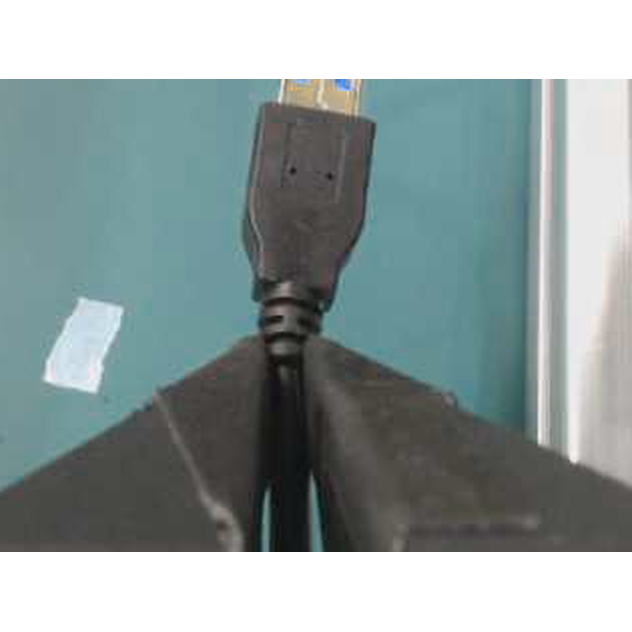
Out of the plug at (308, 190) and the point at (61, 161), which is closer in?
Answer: the plug at (308, 190)
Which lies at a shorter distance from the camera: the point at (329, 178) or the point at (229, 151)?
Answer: the point at (329, 178)
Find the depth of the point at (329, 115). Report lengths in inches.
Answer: 6.5 inches
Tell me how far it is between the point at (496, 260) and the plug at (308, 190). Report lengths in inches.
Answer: 3.4 inches
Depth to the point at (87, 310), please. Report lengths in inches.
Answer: 9.2 inches
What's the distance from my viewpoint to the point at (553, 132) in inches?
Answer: 9.4 inches
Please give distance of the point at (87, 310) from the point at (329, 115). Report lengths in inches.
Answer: 3.3 inches
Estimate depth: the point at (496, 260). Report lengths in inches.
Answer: 9.6 inches
